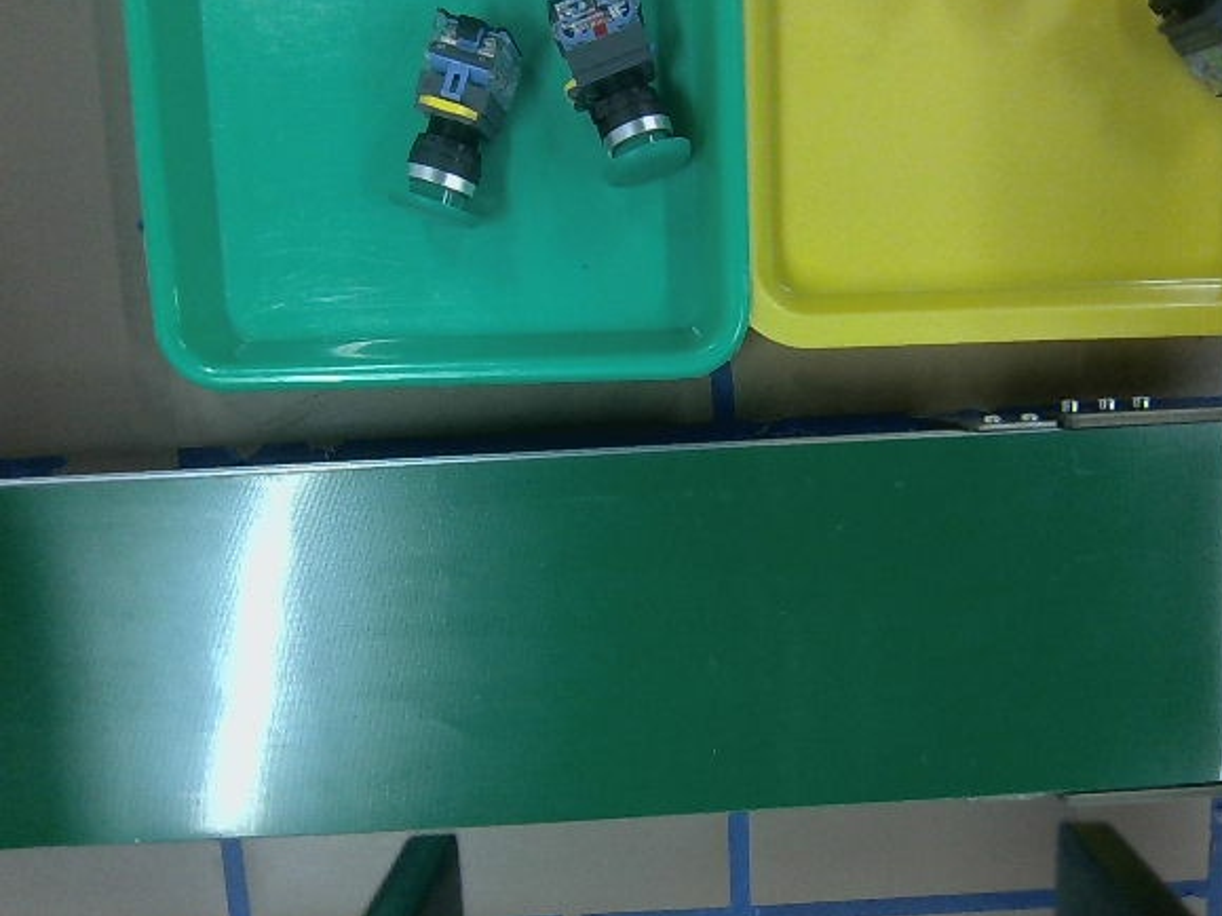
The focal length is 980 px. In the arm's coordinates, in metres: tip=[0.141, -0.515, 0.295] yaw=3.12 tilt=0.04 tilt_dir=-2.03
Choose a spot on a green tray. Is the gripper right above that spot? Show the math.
Green tray: at (302, 273)
Going straight down, the gripper lands at: (703, 596)
Gap right in the image ≈ -0.170 m
Gap up in the image ≈ 0.137 m
Image right, in the arm's axes = (cos(yaw), sin(yaw)) = (cos(3.12), sin(3.12)) = (-1.000, 0.022)
Image up, in the arm's axes = (-sin(yaw), cos(yaw)) = (-0.022, -1.000)
Move = gap right × image right + gap up × image up = -0.170 × (-1.000, 0.022) + 0.137 × (-0.022, -1.000) = (0.167, -0.141) m
New position = tip + move = (0.141, -0.515) + (0.167, -0.141) = (0.308, -0.656) m
Distance to move = √(0.167² + (-0.141)²) = 0.219 m
Lined up (within 0.02 m)? 0.219 ≥ 0.02, so no
